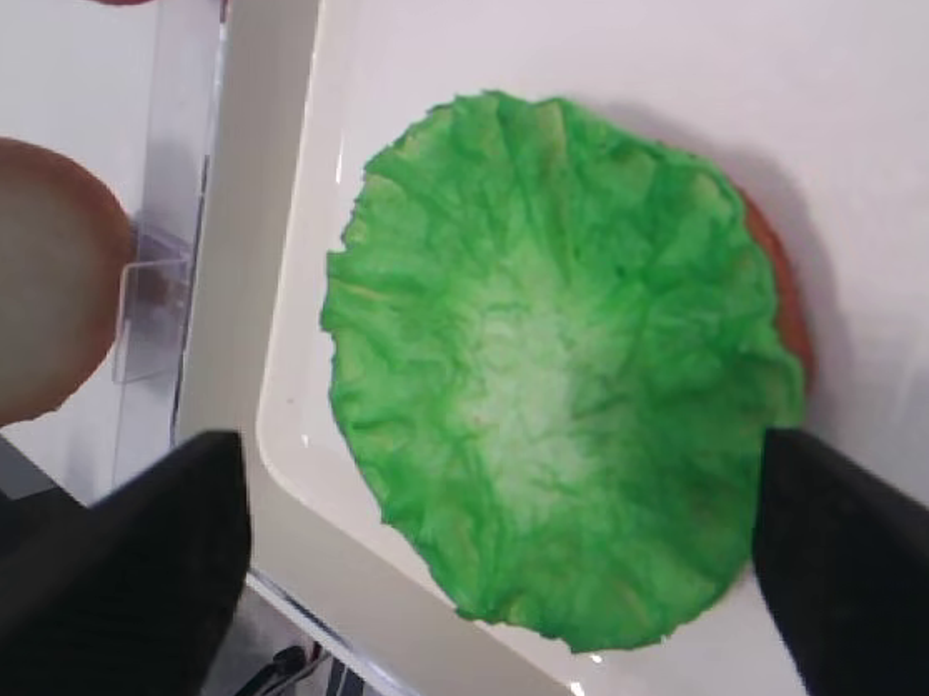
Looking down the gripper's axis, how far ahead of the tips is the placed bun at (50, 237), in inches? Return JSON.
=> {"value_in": 5.7}
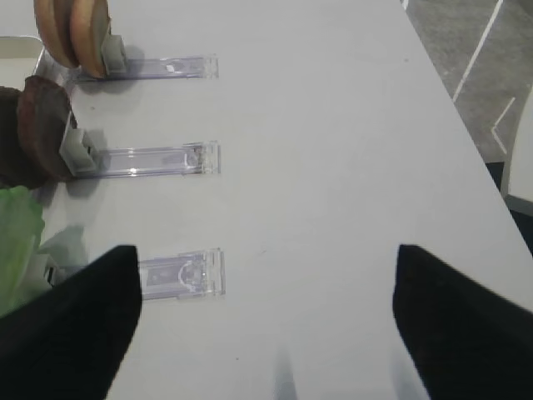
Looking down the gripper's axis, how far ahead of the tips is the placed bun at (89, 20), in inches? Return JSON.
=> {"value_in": 13.3}
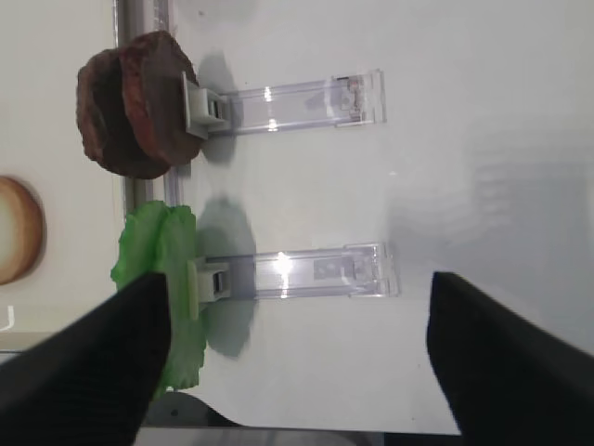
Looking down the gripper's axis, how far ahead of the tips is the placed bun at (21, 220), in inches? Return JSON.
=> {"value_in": 9.5}
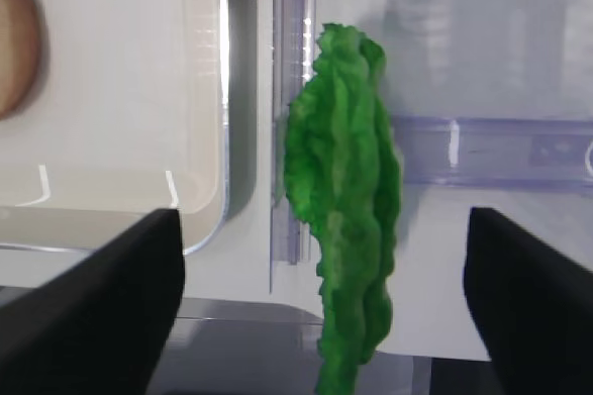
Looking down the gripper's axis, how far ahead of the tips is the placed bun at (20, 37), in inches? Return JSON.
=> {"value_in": 4.7}
